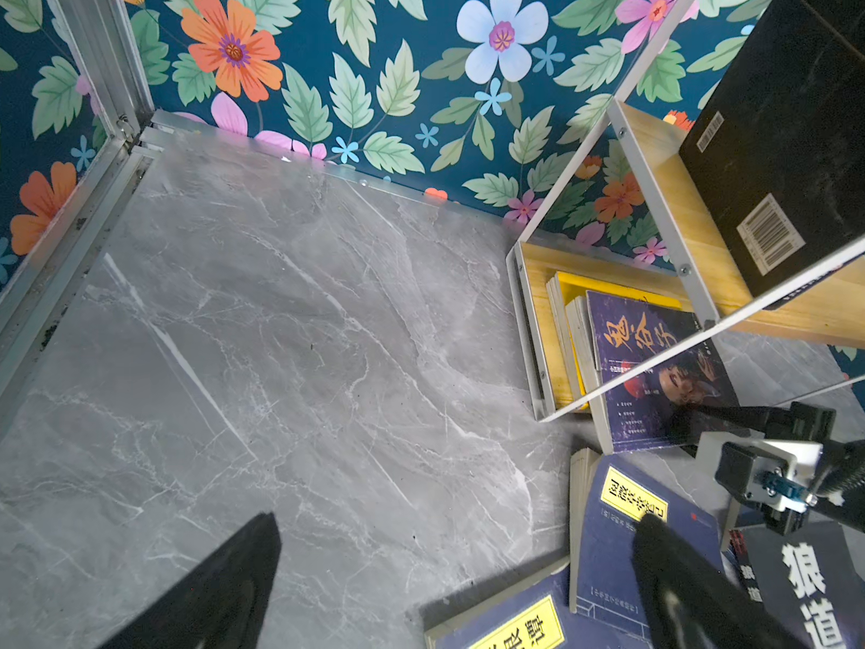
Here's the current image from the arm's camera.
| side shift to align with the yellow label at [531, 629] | 0.059 meters right |
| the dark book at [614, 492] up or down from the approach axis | down |
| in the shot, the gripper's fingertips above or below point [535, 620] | above |
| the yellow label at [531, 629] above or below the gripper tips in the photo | below |
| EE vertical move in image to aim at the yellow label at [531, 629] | down |
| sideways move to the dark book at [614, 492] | 0.150 meters right |
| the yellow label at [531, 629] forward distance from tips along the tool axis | 0.091 meters |
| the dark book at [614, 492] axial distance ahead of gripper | 0.178 meters |
